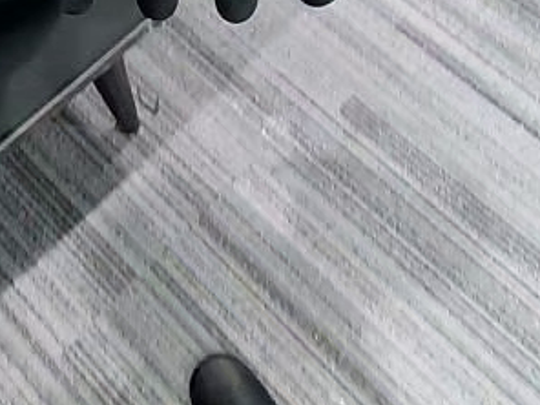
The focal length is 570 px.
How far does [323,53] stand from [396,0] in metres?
0.117

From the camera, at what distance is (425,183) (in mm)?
631

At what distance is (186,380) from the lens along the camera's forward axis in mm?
555

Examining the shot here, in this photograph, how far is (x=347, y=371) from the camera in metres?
0.574

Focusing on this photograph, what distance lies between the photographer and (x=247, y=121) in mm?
628

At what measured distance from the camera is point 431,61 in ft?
2.207

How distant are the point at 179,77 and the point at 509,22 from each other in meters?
0.392

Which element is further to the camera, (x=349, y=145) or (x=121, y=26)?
(x=349, y=145)

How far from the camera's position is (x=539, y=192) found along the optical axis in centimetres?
64.0

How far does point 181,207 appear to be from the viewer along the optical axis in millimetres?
595

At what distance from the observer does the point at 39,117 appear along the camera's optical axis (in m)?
0.391

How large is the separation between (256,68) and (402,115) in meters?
0.170

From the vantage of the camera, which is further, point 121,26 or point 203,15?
point 203,15

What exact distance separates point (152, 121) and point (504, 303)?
40.1 centimetres

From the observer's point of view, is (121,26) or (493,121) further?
(493,121)

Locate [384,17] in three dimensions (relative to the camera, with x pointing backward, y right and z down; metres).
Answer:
(-0.683, 0.134, -0.221)

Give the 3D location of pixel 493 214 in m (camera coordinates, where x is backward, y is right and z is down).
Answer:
(-0.629, 0.227, 0.010)

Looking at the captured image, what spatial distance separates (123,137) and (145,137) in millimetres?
24

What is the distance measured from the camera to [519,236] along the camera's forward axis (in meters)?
0.625

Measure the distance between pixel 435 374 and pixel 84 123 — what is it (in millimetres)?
435

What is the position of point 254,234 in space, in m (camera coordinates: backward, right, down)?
(-0.597, -0.017, 0.033)
